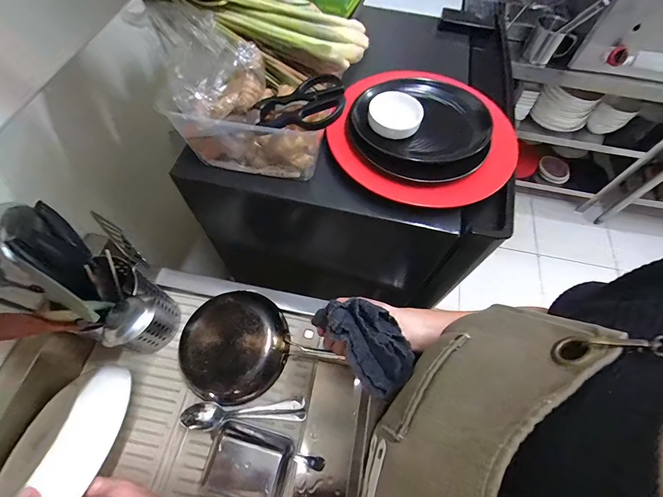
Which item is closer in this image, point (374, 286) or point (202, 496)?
point (202, 496)

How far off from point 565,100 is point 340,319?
1.510 meters

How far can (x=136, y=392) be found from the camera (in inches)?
22.49

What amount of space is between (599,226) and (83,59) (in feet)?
7.390

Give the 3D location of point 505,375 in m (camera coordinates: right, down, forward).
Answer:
(0.138, 0.101, 0.254)

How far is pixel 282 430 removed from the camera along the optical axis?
1.794ft

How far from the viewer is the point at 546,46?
1133 mm

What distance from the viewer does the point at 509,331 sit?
11.10 inches

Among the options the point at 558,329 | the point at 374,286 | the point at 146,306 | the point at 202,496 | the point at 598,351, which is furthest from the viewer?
the point at 374,286

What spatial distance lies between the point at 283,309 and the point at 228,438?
23.4 centimetres

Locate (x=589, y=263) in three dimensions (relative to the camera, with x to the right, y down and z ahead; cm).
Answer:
(132.8, 7.7, 164.5)

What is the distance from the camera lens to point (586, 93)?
127.3 cm

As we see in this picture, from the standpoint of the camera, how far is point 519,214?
185.9 cm

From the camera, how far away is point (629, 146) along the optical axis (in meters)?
1.449

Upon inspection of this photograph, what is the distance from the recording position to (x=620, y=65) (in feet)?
3.705

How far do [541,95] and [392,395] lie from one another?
1507 millimetres

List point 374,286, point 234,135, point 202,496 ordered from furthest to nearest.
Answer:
1. point 374,286
2. point 202,496
3. point 234,135

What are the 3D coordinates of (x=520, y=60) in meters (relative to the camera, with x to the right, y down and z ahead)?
(0.706, -0.702, 1.197)

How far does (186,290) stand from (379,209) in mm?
442

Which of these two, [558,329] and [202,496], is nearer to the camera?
[558,329]

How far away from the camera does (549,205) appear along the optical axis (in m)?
1.794

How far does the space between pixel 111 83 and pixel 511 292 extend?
190.3 centimetres

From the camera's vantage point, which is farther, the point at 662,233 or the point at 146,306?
the point at 662,233
